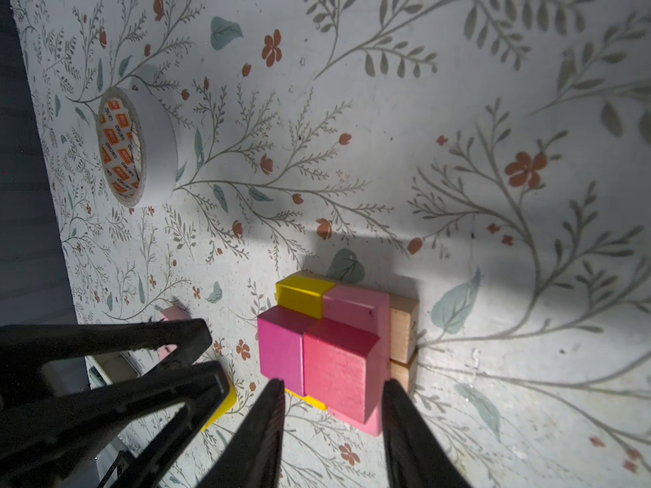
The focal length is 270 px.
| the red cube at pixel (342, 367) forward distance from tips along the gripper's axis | 0.014 m |
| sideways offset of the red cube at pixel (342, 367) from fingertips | right: 0.004 m |
